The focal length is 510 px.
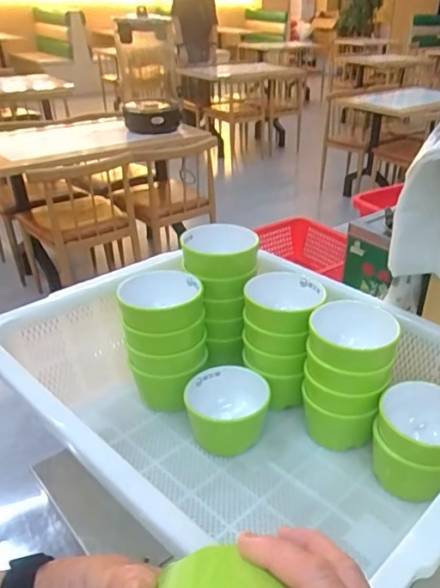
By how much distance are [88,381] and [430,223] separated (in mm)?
506

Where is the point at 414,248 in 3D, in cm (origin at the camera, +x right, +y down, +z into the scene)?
(24.0, -5.5, 61.2)

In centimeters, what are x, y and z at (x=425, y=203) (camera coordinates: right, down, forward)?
(23.6, -10.3, 57.2)

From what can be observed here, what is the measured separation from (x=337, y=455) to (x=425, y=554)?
283 millimetres

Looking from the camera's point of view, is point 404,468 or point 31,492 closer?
point 404,468

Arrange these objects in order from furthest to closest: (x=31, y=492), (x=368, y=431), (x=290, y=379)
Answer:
(x=31, y=492) → (x=290, y=379) → (x=368, y=431)

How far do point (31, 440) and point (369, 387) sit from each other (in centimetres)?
52.8

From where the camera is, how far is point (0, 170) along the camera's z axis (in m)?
2.354

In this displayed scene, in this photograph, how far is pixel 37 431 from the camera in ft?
2.710

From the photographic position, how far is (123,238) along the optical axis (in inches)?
99.04

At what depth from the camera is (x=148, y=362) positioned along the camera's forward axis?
27.07 inches

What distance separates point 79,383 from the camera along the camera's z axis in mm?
745

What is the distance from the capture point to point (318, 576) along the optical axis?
226 mm

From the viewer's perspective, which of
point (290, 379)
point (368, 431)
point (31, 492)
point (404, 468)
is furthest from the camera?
point (31, 492)

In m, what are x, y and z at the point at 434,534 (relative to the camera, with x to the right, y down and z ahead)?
(0.164, 0.185, 0.364)

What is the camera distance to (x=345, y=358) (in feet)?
1.890

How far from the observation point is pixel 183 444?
2.207 feet

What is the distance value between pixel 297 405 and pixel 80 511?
1.021 ft

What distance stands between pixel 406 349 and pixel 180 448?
1.054 ft

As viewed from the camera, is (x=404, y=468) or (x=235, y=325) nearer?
(x=404, y=468)

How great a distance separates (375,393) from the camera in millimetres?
588

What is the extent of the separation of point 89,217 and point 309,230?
1.492 meters

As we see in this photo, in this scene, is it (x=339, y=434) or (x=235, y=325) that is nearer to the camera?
(x=339, y=434)
